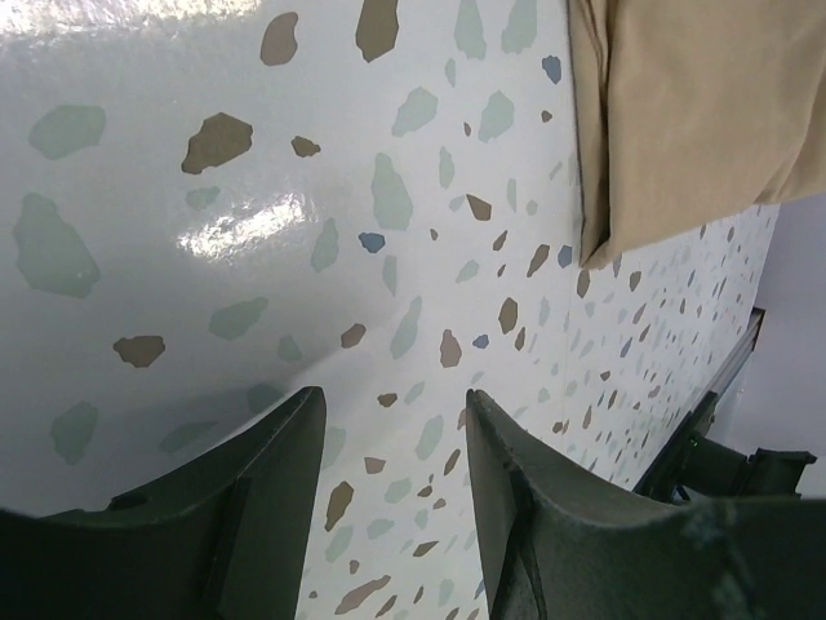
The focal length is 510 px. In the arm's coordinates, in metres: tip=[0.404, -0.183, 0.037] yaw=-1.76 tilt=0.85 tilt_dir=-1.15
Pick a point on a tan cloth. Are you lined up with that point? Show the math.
Tan cloth: at (701, 93)
Where the gripper would land if it went straight down: (338, 364)
Gap right in the picture: about 0.196 m
Gap up in the picture: about 0.086 m
Picture right, in the arm's axes = (cos(yaw), sin(yaw)) = (cos(-1.76), sin(-1.76)) = (-0.188, -0.982)
Picture up, in the arm's axes = (-sin(yaw), cos(yaw)) = (0.982, -0.188)
Move = gap right * picture right + gap up * picture up = 0.196 * (-0.188, -0.982) + 0.086 * (0.982, -0.188) = (0.048, -0.209) m
Target = tip + move = (0.404, -0.183) + (0.048, -0.209) = (0.452, -0.392) m
Length of the move = sqrt(0.048^2 + (-0.209)^2) = 0.214 m
Lined up (within 0.02 m)? 0.214 >= 0.02, so no
